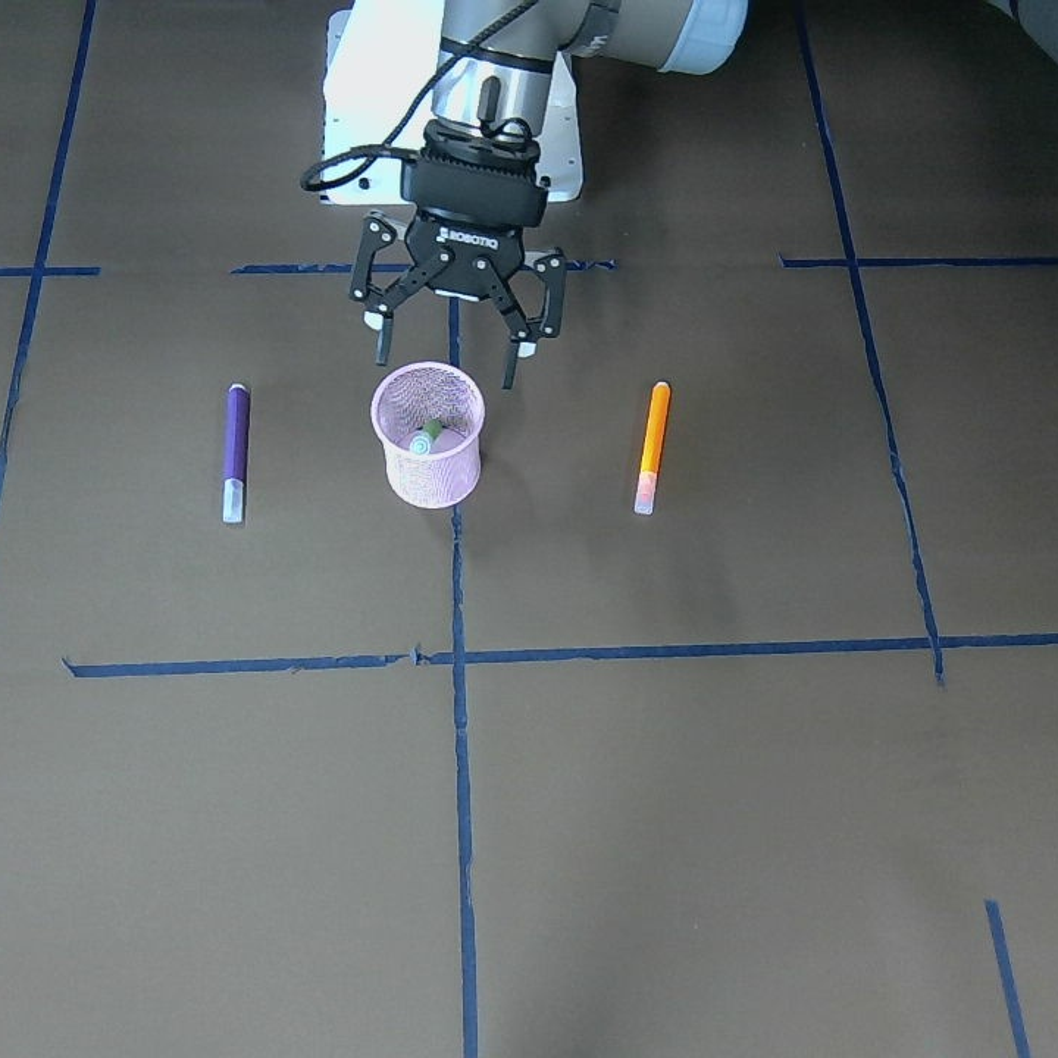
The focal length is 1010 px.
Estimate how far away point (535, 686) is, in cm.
82.5
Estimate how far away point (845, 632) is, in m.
0.85
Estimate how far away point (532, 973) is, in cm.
74.0
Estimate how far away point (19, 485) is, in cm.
88.1
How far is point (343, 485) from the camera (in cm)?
89.1
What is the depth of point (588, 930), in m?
0.75
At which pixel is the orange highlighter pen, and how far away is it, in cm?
(659, 418), 92.7 cm
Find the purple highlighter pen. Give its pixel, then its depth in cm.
(237, 434), 90.2 cm
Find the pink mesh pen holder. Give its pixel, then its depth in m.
(429, 415), 0.906 m
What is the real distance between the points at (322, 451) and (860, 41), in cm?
77.6
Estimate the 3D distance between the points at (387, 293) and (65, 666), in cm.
40.2
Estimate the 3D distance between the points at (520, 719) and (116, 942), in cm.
33.7
